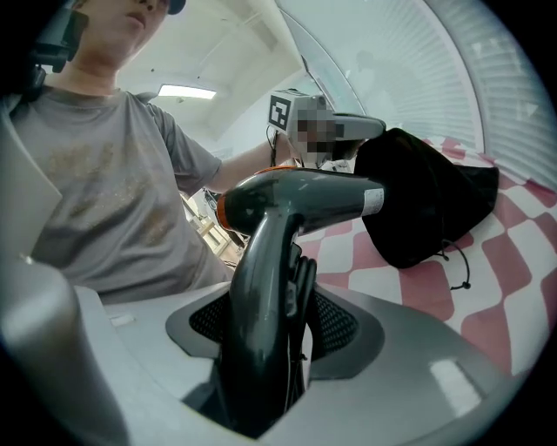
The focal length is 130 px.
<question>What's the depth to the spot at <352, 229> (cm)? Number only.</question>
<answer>26.4</answer>
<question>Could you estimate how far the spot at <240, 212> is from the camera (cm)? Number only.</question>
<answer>11.0</answer>
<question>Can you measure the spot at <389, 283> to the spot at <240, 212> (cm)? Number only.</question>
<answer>20.9</answer>
